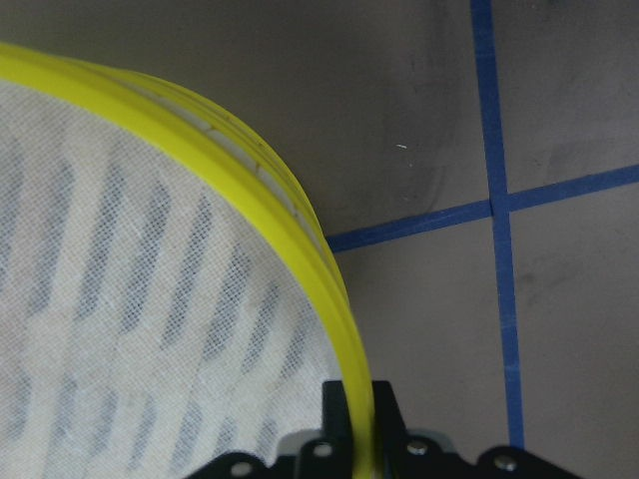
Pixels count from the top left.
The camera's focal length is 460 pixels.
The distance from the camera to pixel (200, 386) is 0.156 metres.
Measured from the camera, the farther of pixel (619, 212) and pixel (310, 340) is pixel (619, 212).
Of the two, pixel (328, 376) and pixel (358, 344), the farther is pixel (328, 376).
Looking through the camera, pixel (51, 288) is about 0.144 metres away.
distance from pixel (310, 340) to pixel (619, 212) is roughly 0.205 metres
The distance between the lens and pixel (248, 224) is 0.139 metres.
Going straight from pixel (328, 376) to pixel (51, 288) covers 0.093 metres.
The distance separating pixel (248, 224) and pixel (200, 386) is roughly 0.061 metres.
